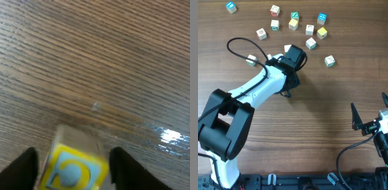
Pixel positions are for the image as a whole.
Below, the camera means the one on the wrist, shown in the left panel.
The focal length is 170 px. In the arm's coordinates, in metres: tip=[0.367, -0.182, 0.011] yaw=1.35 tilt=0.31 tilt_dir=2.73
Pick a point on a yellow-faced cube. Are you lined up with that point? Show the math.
Yellow-faced cube: at (73, 170)
Going straight down, the gripper lands at: (75, 156)
Gap right in the picture ≈ -0.001 m
Gap up in the picture ≈ -0.004 m
Picture right, in the arm's axes = (cos(yaw), sin(yaw)) = (cos(1.35), sin(1.35)) = (0.219, 0.976)
Picture up, in the arm's axes = (-sin(yaw), cos(yaw)) = (-0.976, 0.219)
Move = gap right × picture right + gap up × picture up = -0.001 × (0.219, 0.976) + (-0.004) × (-0.976, 0.219) = (0.004, -0.002) m
Goal = tip + move = (0.367, -0.182) + (0.004, -0.002) = (0.371, -0.184) m
Length of the move = √(0.004² + (-0.002)²) = 0.004 m
Lined up (within 0.02 m)? 0.004 < 0.02, so yes
